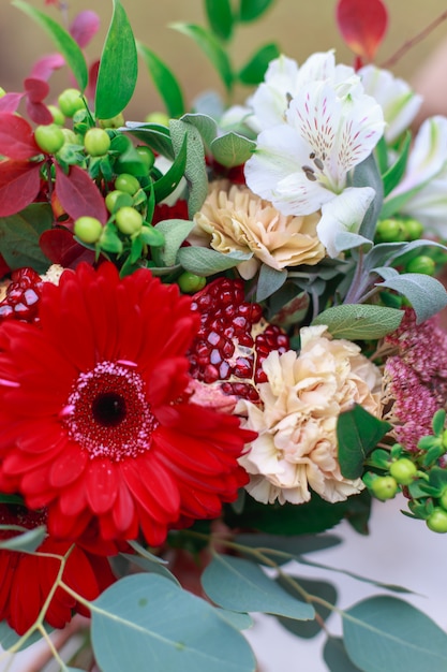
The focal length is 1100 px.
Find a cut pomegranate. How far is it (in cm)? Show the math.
Position in the image: (232, 339)
Endpoints: (221, 278), (242, 397)
Size in pixels = √((242 − 221)² + (397 − 278)²) = 121 px
Actual size ≈ 4.5 cm
Distance = focal length × actual size ÷ size in pixels = 1100 × 4.5 ÷ 121 = 40.9 cm
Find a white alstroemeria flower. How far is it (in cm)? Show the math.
Position in the image: (315, 150)
Endpoints: (267, 200), (369, 96)
Size in pixels = √((369 − 267)² + (200 − 96)²) = 146 px
Actual size ≈ 5.5 cm
Distance = focal length × actual size ÷ size in pixels = 1100 × 5.5 ÷ 146 = 41.4 cm
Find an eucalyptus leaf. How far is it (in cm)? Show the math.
Position in the image: (250, 589)
Endpoints: (204, 571), (313, 615)
Size in pixels = √((313 − 204)² + (615 − 571)²) = 118 px
Actual size ≈ 4.6 cm
Distance = focal length × actual size ÷ size in pixels = 1100 × 4.6 ÷ 118 = 42.9 cm
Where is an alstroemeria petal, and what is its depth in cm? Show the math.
Position in the image: (343, 216)
Endpoints: (323, 244), (366, 187)
Size in pixels = √((366 − 323)² + (244 − 187)²) = 71 px
Actual size ≈ 2.7 cm
Distance = focal length × actual size ÷ size in pixels = 1100 × 2.7 ÷ 71 = 41.8 cm
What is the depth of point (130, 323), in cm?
37.7
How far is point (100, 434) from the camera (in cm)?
39.6
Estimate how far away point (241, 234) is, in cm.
41.4
